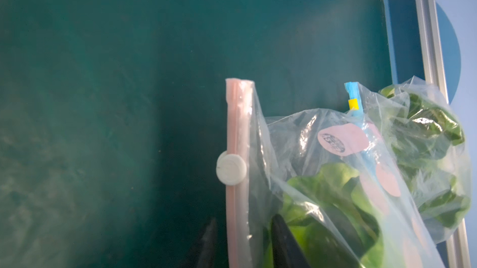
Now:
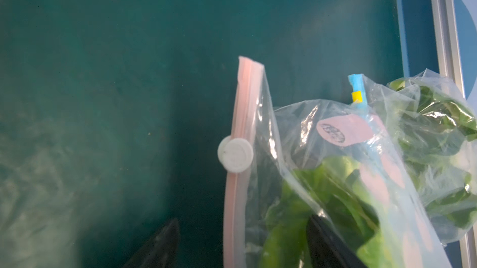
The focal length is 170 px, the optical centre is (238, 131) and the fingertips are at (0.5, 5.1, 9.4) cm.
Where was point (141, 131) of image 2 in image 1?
[150, 149]
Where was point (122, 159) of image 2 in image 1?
[133, 179]
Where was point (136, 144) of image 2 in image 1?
[147, 163]
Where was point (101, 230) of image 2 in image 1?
[113, 251]
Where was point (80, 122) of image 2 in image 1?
[92, 144]
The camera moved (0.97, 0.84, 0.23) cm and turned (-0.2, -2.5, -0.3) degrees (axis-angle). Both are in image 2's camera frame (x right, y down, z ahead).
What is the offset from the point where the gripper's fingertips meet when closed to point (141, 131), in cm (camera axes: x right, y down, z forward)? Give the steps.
In image 1: (150, 149)
Lens distortion: small
With the camera's turn undone = (150, 149) rotated by (0.2, 2.5, 0.3) degrees = (159, 148)
Parallax in x = 159 − 141 = 18 px
Pixels from centre = 159 − 238 = -79 px
Depth = (focal length × move right − pixels from centre × move ahead) / parallax = (170 × 0.97 − (-79) × 0.23) / 18 = (164.9 − (-18.17)) / 18 = 183.07 / 18 = 10.2 cm
Right of the camera = (x − centre x) × depth / focal length = (141 − 238) × 10.2 / 170 = -5.8 cm
Down from the camera = (y − centre y) × depth / focal length = (131 − 131) × 10.2 / 170 = 0.0 cm
From the fingertips = (right, down, depth) − fingertips = (-5.8, 0.0, 10.2) − (0.5, 5.1, 9.4) = (-6.3, -5.1, 0.8) cm
Would closing now pinch that exact spot? no
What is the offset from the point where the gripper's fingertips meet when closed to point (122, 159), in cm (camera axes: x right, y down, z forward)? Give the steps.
In image 1: (133, 179)
Lens distortion: small
With the camera's turn undone = (133, 179) rotated by (0.2, 2.5, 0.3) degrees = (143, 177)
Parallax in x = 143 − 122 = 21 px
Pixels from centre = 143 − 238 = -95 px
Depth = (focal length × move right − pixels from centre × move ahead) / parallax = (170 × 0.97 − (-95) × 0.23) / 21 = (164.9 − (-21.85)) / 21 = 186.75 / 21 = 8.9 cm
Right of the camera = (x − centre x) × depth / focal length = (122 − 238) × 8.9 / 170 = -6.1 cm
Down from the camera = (y − centre y) × depth / focal length = (159 − 131) × 8.9 / 170 = 1.5 cm
From the fingertips = (right, down, depth) − fingertips = (-6.1, 1.5, 8.9) − (0.5, 5.1, 9.4) = (-6.6, -3.6, -0.5) cm
Would closing now pinch that exact spot? no
